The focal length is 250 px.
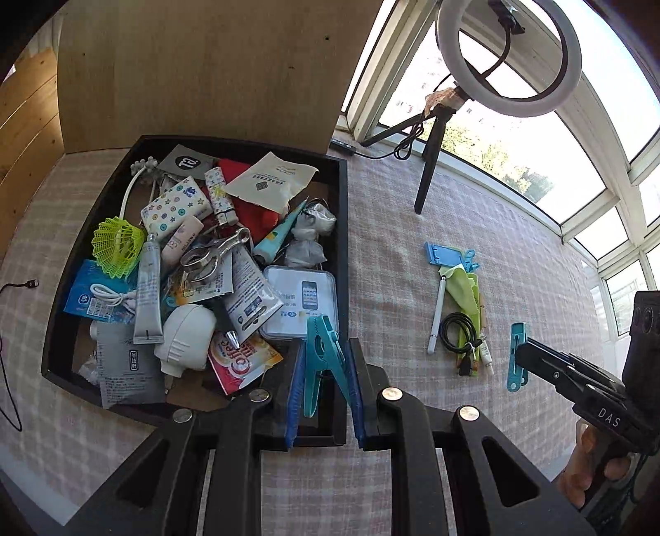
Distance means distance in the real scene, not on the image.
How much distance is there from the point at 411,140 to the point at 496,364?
389mm

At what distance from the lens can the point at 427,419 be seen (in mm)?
63

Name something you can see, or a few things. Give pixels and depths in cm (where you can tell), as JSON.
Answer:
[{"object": "plain wood panel", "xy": [198, 70]}, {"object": "container", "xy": [342, 231], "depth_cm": 27.7}, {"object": "woven checked cloth", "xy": [413, 231], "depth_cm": 37.8}, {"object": "teal clothes peg", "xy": [320, 355], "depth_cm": 11.4}, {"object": "windows", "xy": [549, 173]}]

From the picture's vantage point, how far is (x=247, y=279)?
0.22m

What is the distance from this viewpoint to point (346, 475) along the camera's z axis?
211 mm

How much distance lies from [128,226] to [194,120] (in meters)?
0.21

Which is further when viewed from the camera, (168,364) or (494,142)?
(494,142)

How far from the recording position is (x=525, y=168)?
0.49 m

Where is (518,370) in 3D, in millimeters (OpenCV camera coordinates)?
(158, 74, 153)

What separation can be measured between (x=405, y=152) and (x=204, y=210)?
1.141ft

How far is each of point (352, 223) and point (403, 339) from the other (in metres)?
0.17

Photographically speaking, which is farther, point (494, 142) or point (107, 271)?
point (494, 142)

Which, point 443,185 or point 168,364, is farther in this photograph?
point 443,185

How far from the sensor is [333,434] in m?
0.19

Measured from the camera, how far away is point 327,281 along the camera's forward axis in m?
0.24

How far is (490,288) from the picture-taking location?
0.39 meters

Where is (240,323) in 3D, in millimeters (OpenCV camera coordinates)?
(-72, 37, 202)

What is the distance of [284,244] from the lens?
0.900ft
